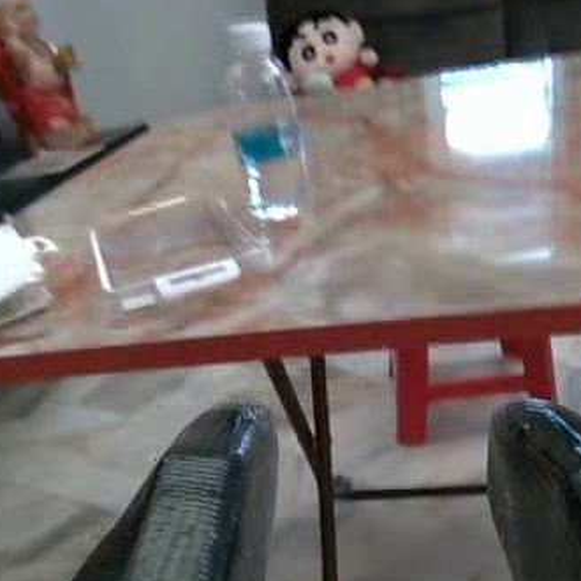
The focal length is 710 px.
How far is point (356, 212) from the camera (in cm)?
52.6
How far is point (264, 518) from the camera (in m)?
0.09
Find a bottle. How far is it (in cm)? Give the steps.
Position in the image: (268, 138)
Opposite edges: (243, 21), (285, 219)
Span in the image = √((285 − 243)² + (219 − 21)²) = 202 px
Physical span ≈ 13.9 cm
Distance = focal length × physical span ÷ span in the image = 710 × 13.9 ÷ 202 = 48.9 cm
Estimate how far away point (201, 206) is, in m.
0.57
